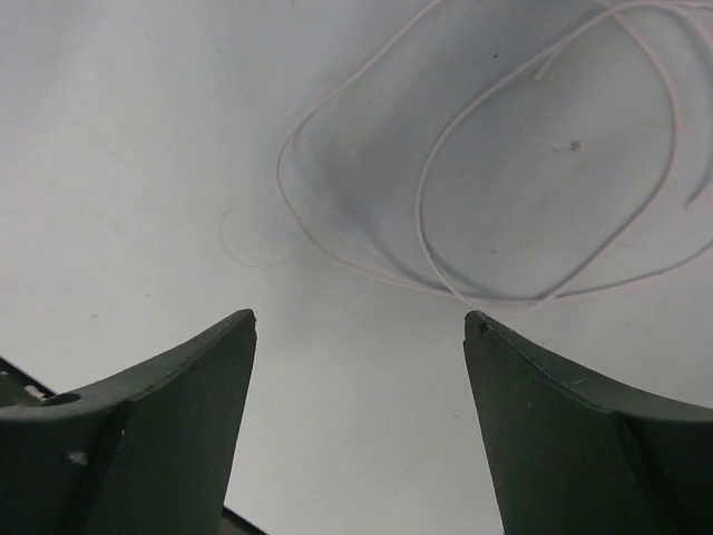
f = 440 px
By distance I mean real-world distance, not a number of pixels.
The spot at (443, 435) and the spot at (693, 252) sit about 127 millimetres from each other.
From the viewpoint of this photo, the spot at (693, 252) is 157 millimetres away.
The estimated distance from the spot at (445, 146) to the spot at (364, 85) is 36 millimetres.
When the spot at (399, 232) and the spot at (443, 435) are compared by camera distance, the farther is the spot at (443, 435).
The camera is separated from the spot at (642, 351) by 174 millimetres.
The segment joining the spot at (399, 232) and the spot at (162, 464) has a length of 115 millimetres.
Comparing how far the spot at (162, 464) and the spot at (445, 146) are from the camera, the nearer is the spot at (162, 464).
